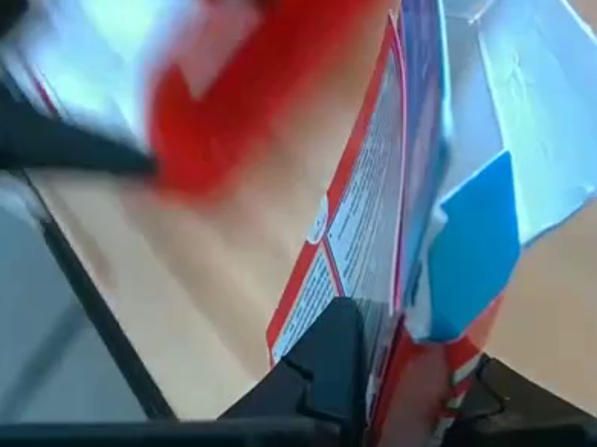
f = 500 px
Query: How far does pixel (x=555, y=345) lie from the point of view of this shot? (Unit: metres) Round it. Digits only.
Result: 0.23
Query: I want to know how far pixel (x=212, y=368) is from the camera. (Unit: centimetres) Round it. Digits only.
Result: 34
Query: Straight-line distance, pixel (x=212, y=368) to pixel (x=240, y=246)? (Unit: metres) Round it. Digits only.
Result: 0.08
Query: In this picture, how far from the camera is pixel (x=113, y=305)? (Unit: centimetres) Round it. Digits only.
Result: 40
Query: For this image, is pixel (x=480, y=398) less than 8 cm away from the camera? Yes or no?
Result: Yes.
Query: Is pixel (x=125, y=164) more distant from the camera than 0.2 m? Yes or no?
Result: No.
